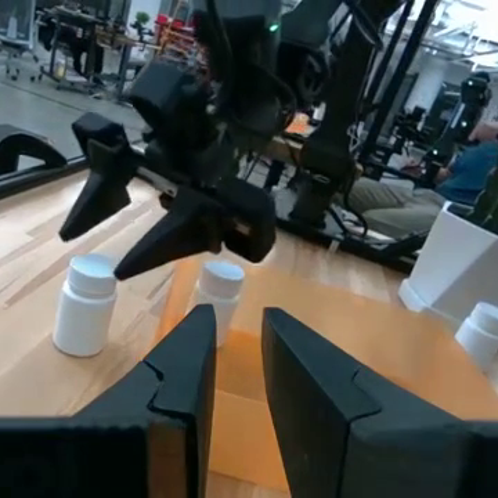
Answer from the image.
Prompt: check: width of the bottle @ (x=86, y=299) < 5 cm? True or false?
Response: True.

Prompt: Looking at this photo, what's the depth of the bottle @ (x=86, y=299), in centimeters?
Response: 31 cm.

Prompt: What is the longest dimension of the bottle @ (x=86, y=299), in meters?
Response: 0.08 m.

